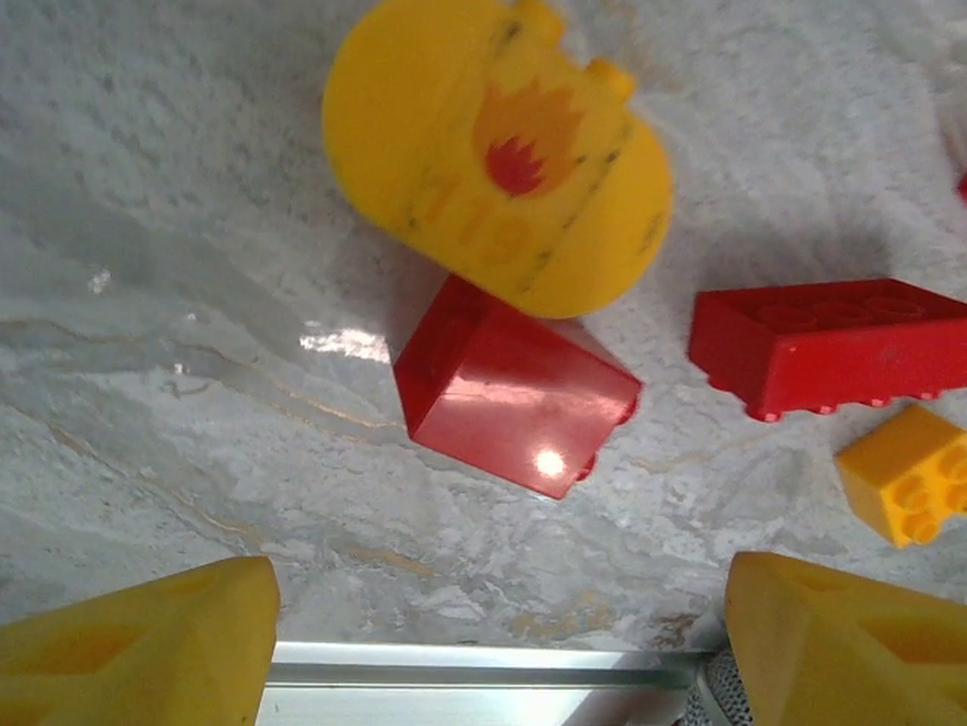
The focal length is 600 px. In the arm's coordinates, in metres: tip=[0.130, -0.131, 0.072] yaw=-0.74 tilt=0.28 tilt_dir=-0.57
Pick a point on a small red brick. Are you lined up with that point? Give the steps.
Small red brick: at (514, 386)
Going straight down, the gripper lands at: (458, 482)
Gap right in the image ≈ 0.012 m
Gap up in the image ≈ 0.020 m
Image right, in the arm's axes = (cos(yaw), sin(yaw)) = (cos(-0.74), sin(-0.74)) = (0.738, -0.674)
Image up, in the arm's axes = (-sin(yaw), cos(yaw)) = (0.674, 0.738)
Move = gap right · image right + gap up · image up = 0.012 · (0.738, -0.674) + 0.020 · (0.674, 0.738) = (0.022, 0.007) m
Target = tip + move = (0.130, -0.131) + (0.022, 0.007) = (0.152, -0.124) m
Distance to move = √(0.022² + 0.007²) = 0.023 m
Lined up (within 0.02 m)? 0.023 ≥ 0.02, so no
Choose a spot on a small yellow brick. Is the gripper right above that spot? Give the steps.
Small yellow brick: at (907, 469)
Going straight down, the gripper lands at: (458, 482)
Gap right in the image ≈ 0.139 m
Gap up in the image ≈ -0.030 m, ignoring height (the point only appears above the landing spot because of the viewpoint)
Image right, in the arm's axes = (cos(yaw), sin(yaw)) = (cos(-0.74), sin(-0.74)) = (0.738, -0.674)
Image up, in the arm's axes = (-sin(yaw), cos(yaw)) = (0.674, 0.738)
Move = gap right · image right + gap up · image up = 0.139 · (0.738, -0.674) + (-0.030) · (0.674, 0.738) = (0.082, -0.116) m
Target = tip + move = (0.130, -0.131) + (0.082, -0.116) = (0.212, -0.247) m
Distance to move = √(0.082² + (-0.116)²) = 0.142 m
Lined up (within 0.02 m)? 0.142 ≥ 0.02, so no
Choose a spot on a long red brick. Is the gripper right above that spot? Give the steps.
Long red brick: at (839, 348)
Going straight down, the gripper lands at: (458, 482)
Gap right in the image ≈ 0.086 m
Gap up in the image ≈ 0.020 m
Image right, in the arm's axes = (cos(yaw), sin(yaw)) = (cos(-0.74), sin(-0.74)) = (0.738, -0.674)
Image up, in the arm's axes = (-sin(yaw), cos(yaw)) = (0.674, 0.738)
Move = gap right · image right + gap up · image up = 0.086 · (0.738, -0.674) + 0.020 · (0.674, 0.738) = (0.077, -0.043) m
Target = tip + move = (0.130, -0.131) + (0.077, -0.043) = (0.207, -0.174) m
Distance to move = √(0.077² + (-0.043)²) = 0.088 m
Lined up (within 0.02 m)? 0.088 ≥ 0.02, so no
